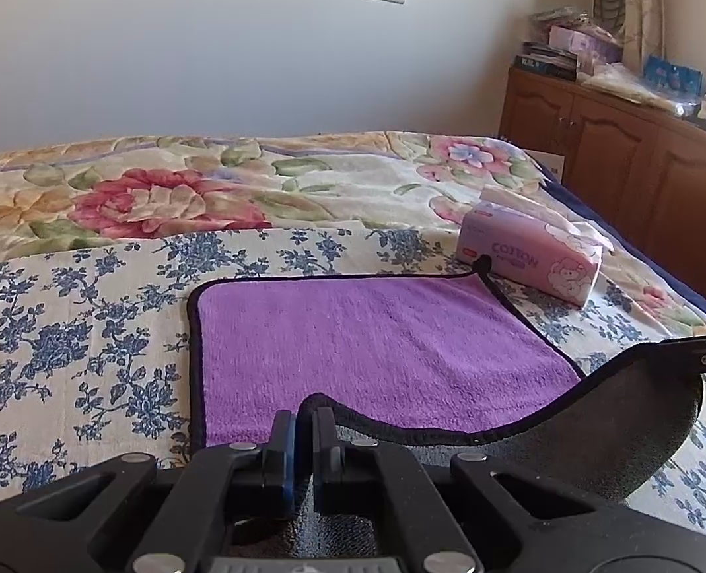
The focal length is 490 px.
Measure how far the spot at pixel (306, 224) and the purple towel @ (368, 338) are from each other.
29.1 cm.
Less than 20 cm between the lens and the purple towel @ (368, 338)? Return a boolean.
False
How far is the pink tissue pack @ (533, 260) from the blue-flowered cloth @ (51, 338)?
44.1 cm.
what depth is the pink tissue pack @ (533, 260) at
47.7 cm.
